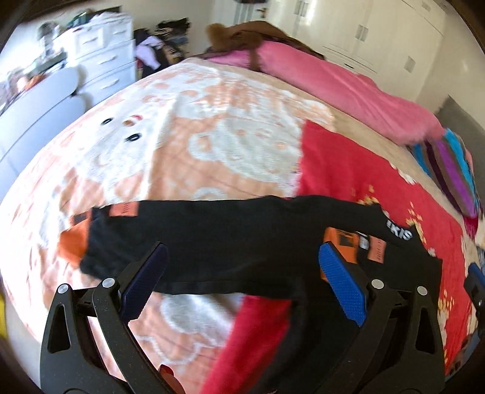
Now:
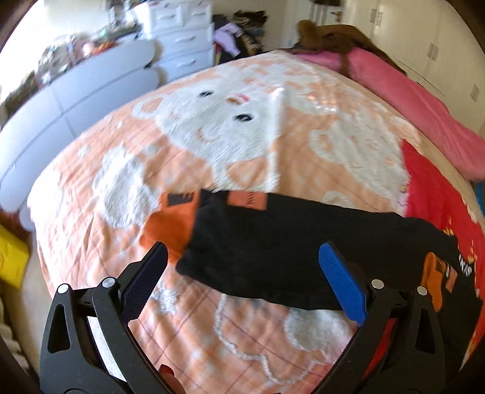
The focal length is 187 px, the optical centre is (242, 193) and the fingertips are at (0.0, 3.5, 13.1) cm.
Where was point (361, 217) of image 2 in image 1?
[229, 206]
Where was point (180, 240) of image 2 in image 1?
[80, 248]
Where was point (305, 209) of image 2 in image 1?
[170, 209]
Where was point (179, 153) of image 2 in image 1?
[82, 181]
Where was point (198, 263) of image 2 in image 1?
[91, 263]
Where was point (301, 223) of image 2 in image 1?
[164, 222]
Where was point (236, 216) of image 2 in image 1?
[114, 224]
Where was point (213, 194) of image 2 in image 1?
[100, 209]
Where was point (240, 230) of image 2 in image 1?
[117, 234]
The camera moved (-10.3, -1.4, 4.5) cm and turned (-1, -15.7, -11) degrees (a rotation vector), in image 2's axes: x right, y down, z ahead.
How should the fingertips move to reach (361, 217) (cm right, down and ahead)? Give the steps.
Match in image 1: (229, 206)
Lens distortion: too large to triangulate
Depth by eye ≈ 20.5 cm
Right of the camera ≈ 15.5 cm
Down from the camera ≈ 3.2 cm
From the fingertips = (right, down, depth) - fingertips = (15.5, 3.2, 20.5) - (0.0, 3.5, 13.1) = (15.5, -0.3, 7.4) cm
Between the fingers? no
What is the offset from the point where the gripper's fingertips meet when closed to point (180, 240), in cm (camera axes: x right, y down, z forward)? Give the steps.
Match in image 1: (80, 248)
Lens distortion: too large to triangulate
Depth by eye ≈ 17.0 cm
Right of the camera ≈ -6.0 cm
Down from the camera ≈ 4.6 cm
From the fingertips = (right, down, depth) - fingertips = (-6.0, 4.6, 17.0) - (0.0, 3.5, 13.1) = (-6.0, 1.1, 3.9) cm
Between the fingers? no
